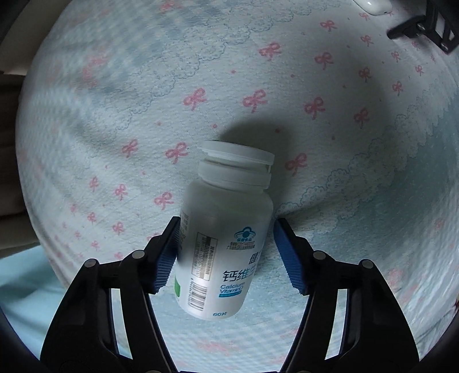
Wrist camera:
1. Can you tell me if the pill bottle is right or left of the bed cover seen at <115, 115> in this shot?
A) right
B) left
A
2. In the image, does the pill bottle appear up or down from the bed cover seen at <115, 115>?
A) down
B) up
A
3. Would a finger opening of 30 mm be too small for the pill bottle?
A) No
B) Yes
B
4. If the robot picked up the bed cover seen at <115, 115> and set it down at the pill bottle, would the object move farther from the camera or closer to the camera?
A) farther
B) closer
B
